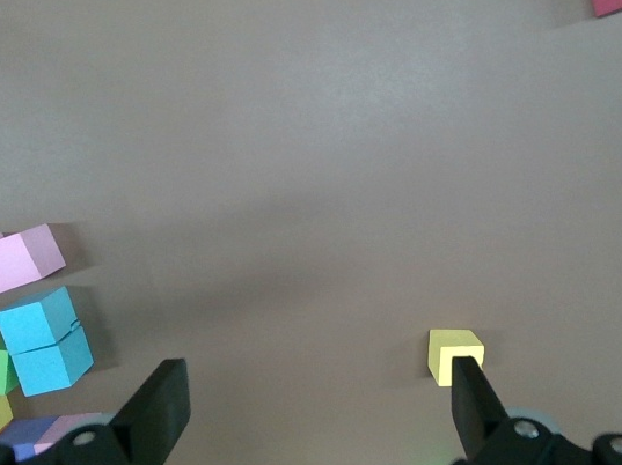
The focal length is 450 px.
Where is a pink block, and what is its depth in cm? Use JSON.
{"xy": [21, 258], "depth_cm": 54.5}
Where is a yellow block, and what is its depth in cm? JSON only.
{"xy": [448, 344], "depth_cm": 62.9}
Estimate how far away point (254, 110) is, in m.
0.60
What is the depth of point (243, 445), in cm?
67.5
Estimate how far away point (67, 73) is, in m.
0.58
